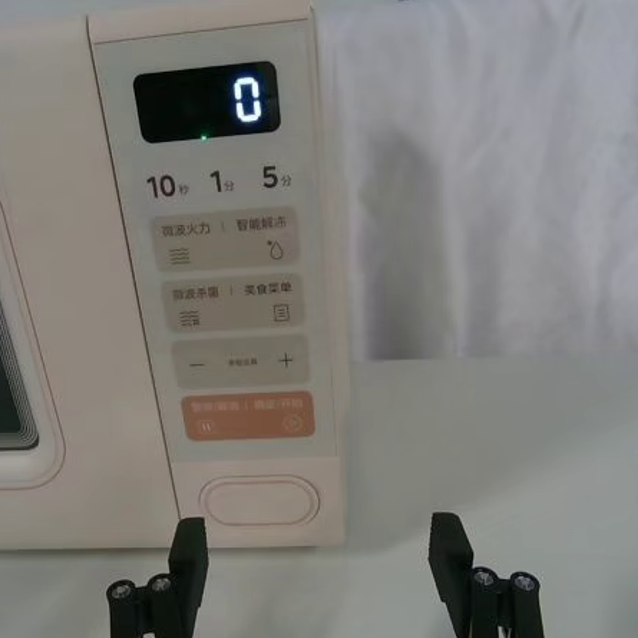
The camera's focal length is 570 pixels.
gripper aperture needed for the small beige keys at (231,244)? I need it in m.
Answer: around 0.023 m
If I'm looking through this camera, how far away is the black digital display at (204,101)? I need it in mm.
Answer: around 205 mm
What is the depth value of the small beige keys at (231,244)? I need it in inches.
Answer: around 8.8 in
